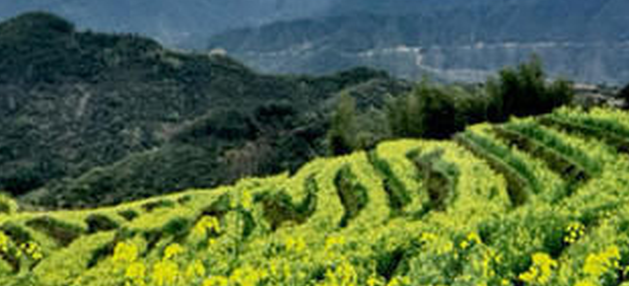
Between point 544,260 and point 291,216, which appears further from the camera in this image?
point 291,216

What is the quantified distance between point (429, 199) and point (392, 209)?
1325 mm

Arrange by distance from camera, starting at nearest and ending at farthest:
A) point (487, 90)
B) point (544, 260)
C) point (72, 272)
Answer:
point (544, 260)
point (72, 272)
point (487, 90)

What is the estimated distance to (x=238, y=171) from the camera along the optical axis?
77.5 meters

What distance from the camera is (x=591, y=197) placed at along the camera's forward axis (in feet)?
55.3

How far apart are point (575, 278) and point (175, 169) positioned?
7452 centimetres

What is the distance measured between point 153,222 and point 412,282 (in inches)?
764

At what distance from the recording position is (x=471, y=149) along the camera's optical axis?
3120 cm

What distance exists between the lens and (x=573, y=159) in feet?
79.9

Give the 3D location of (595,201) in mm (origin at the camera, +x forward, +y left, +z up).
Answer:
(15767, -6191, -1294)

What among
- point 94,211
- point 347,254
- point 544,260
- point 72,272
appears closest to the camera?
point 544,260

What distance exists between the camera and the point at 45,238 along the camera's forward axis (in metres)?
26.5

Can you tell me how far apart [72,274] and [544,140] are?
18013 millimetres

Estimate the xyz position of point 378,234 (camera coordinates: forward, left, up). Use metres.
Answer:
(15.61, -1.39, -1.94)

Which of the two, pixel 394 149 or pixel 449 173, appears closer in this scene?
pixel 449 173

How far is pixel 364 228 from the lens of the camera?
62.9 ft

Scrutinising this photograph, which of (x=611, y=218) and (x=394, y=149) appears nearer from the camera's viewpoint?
(x=611, y=218)

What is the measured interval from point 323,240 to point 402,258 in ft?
11.5

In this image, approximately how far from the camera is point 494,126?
115ft

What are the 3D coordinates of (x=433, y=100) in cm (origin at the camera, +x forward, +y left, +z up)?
(5085, -846, 302)

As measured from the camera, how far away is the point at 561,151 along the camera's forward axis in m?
26.1

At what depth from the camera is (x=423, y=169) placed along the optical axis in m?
28.5

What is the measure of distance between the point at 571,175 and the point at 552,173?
68cm
